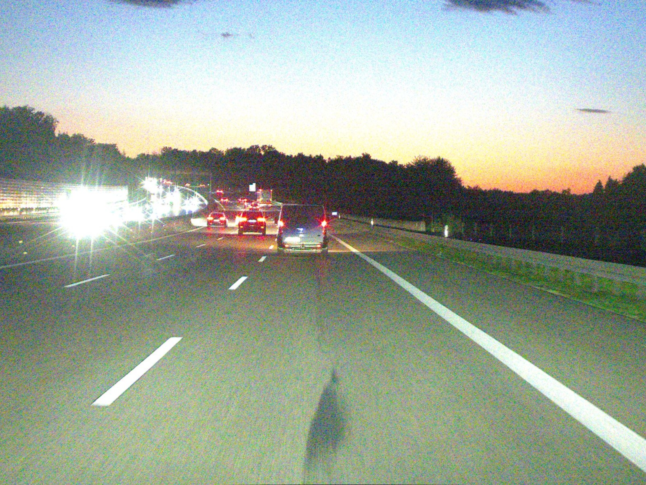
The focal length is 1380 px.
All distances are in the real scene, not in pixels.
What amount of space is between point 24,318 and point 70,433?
10.9m

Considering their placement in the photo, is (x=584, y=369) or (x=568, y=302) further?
(x=568, y=302)

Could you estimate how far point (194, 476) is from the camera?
8270mm

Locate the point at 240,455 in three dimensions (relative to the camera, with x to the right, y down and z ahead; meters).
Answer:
(-0.53, 1.37, 8.98)

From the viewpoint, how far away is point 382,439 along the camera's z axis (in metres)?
9.66

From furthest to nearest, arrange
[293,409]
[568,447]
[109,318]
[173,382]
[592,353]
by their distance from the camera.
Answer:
1. [109,318]
2. [592,353]
3. [173,382]
4. [293,409]
5. [568,447]

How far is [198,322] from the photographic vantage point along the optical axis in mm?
19875

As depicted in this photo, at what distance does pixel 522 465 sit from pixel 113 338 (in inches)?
368

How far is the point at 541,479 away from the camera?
8.27 meters

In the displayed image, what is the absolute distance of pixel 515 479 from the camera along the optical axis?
27.1 ft

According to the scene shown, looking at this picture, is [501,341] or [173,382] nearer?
[173,382]

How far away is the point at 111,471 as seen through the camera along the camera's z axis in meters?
8.38

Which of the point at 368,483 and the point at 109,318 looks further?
the point at 109,318

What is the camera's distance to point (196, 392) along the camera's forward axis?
12.1 meters

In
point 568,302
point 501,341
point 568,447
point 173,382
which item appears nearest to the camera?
point 568,447

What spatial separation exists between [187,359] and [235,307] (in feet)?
27.6

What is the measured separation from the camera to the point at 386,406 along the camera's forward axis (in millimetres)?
11189

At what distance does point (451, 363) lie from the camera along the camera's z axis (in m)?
14.8

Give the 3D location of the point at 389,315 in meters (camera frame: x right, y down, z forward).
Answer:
(1.05, 1.15, 22.07)

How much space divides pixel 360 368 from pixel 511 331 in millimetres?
5327

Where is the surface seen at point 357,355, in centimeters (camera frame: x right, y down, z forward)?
(39, 125, 1545)

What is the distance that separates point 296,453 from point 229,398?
2853 millimetres

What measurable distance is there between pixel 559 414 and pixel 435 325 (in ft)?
29.7
